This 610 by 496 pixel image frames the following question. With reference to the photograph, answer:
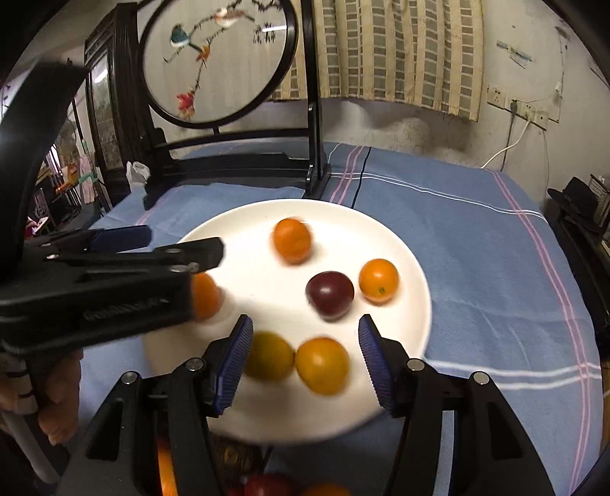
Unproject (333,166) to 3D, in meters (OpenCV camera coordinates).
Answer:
(0.051, -0.178, 0.425)

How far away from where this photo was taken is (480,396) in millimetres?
51

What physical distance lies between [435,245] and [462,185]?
0.220 m

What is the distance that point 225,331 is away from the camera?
0.189 metres

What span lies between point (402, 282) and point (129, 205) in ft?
1.744

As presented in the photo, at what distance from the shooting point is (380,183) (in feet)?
1.217

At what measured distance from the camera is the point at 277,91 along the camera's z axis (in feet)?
2.339

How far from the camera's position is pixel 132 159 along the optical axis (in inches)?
42.24

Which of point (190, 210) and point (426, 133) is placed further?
point (426, 133)

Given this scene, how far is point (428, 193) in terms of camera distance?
34.8 centimetres

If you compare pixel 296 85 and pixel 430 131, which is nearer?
pixel 296 85

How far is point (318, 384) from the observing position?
0.133 meters

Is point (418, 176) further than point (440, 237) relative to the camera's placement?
Yes

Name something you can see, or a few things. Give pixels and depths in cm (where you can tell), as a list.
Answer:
- white plate (387, 245): 22.6 cm
- yellow fruit (270, 356): 14.2 cm
- round embroidered screen (217, 57)
- orange-yellow fruit (322, 365): 13.4 cm

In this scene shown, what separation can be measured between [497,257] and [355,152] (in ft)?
1.186

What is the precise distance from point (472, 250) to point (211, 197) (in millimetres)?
406

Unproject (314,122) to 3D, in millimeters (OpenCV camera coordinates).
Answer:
(12, -187, 282)

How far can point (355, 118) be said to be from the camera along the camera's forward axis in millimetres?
837
